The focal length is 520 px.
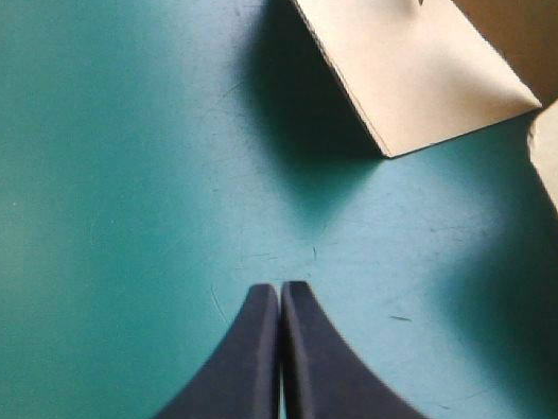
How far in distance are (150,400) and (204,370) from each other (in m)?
0.17

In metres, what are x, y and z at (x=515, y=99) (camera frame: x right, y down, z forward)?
(0.144, -0.068, 0.321)

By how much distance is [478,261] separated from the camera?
0.885ft

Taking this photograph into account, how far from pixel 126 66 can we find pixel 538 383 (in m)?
0.29

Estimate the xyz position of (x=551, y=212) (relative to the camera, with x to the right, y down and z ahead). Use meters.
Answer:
(0.145, 0.001, 0.284)

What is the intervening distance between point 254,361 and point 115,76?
0.944ft

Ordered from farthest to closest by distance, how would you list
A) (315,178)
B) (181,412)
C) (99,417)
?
(315,178), (99,417), (181,412)

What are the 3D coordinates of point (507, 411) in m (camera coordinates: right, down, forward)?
(0.099, 0.087, 0.236)

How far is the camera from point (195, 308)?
25.8 cm

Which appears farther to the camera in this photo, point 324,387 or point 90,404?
point 90,404

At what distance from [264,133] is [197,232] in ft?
0.24

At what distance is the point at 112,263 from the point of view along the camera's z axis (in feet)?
0.88

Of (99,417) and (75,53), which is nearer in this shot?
(99,417)

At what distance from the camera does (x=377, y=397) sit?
0.243 ft

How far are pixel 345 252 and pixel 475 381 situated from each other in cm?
8.2

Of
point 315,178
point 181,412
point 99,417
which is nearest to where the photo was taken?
point 181,412

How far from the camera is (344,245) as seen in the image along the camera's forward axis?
0.27 metres

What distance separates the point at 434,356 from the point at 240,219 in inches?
4.59

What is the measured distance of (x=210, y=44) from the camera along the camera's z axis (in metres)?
0.35

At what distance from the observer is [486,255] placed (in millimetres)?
271

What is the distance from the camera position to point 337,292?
26.2 cm

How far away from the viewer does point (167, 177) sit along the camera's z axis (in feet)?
0.97
